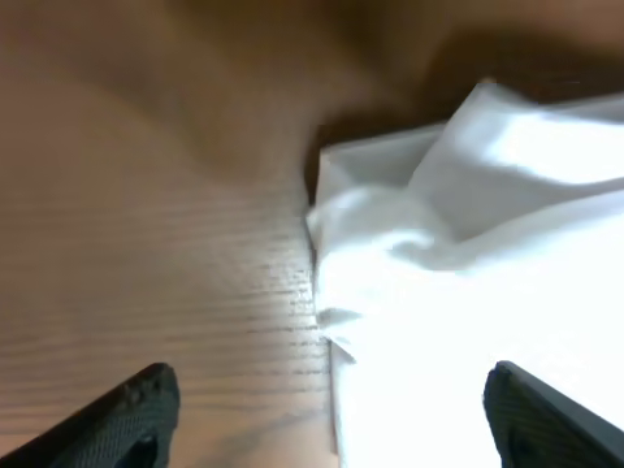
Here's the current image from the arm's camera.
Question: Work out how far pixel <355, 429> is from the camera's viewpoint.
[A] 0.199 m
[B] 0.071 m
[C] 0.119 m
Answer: [A] 0.199 m

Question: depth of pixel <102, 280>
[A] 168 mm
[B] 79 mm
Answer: [A] 168 mm

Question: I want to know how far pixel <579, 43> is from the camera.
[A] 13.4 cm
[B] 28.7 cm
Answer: [A] 13.4 cm

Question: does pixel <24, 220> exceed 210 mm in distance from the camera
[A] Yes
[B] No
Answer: [B] No

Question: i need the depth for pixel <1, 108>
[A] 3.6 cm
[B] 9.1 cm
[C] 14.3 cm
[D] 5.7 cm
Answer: [C] 14.3 cm

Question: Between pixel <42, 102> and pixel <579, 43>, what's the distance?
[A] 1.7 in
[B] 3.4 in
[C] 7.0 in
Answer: [C] 7.0 in

